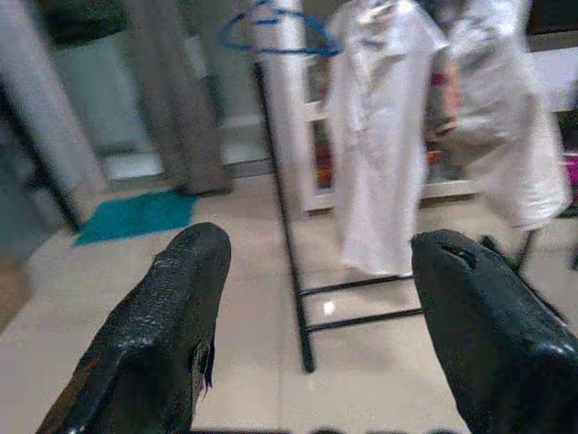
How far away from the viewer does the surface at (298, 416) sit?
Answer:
I'd estimate 83.9 cm.
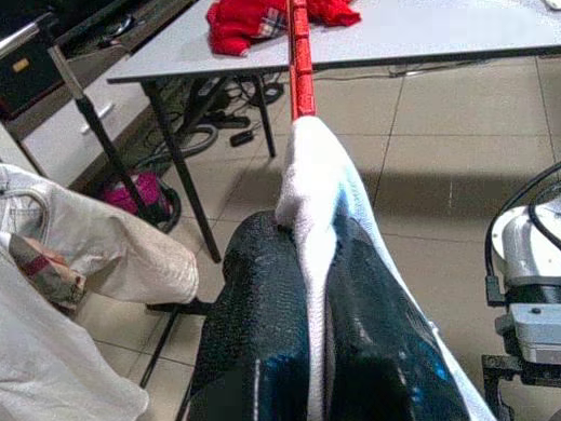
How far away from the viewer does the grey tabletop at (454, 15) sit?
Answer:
I'd estimate 84.2 cm.
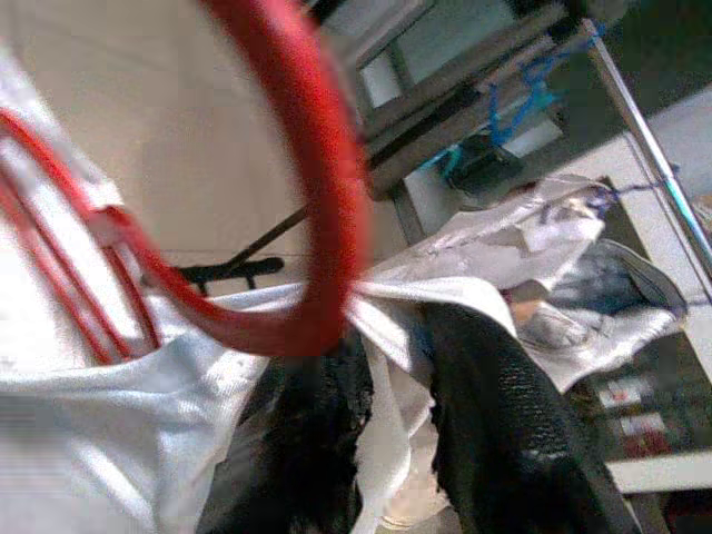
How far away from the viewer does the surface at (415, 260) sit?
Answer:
I'd estimate 74.2 cm.
